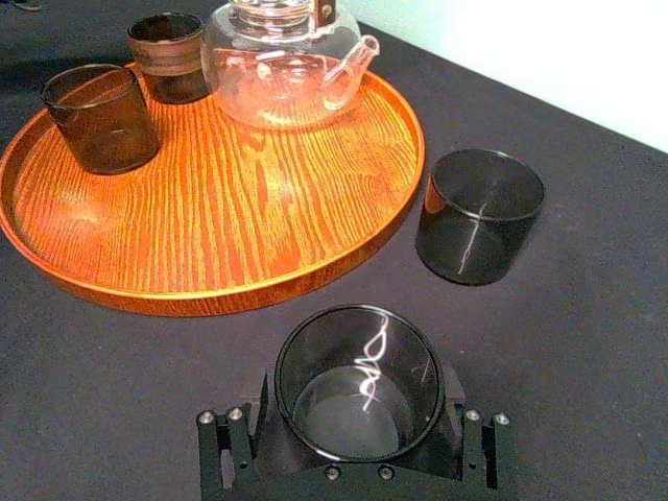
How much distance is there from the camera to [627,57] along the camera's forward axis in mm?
346

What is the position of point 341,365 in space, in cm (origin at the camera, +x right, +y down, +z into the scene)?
(0.3, 5.3, 19.9)

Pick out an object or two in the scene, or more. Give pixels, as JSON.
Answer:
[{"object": "glass", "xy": [357, 380]}]

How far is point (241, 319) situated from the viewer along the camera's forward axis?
0.785 ft

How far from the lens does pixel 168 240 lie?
10.88 inches

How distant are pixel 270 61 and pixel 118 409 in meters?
0.261

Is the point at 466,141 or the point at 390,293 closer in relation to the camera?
the point at 390,293

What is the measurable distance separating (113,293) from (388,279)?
0.161 metres

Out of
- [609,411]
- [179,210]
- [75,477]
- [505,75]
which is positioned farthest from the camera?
[505,75]

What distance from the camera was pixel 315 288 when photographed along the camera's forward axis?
0.826 ft

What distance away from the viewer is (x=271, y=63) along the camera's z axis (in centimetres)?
31.7

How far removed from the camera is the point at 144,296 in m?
0.225

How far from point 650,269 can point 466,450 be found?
210 mm

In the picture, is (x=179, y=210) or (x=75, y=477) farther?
(x=179, y=210)

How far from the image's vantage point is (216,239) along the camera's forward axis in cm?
27.7

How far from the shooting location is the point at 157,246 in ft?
0.894

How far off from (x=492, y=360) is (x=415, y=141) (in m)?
0.194

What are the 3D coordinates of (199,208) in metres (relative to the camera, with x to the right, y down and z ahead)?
(-0.099, -0.035, 0.298)
